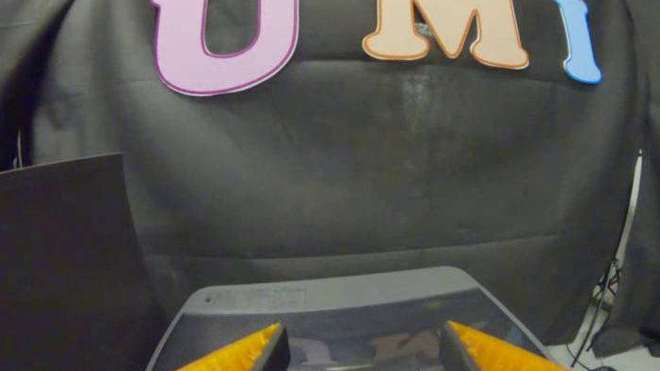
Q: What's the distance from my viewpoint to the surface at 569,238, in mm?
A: 540
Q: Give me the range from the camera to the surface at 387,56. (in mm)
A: 442
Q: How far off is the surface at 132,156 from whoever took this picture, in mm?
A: 468
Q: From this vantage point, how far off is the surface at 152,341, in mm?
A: 244
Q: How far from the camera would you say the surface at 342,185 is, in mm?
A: 497
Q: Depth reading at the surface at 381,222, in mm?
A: 514
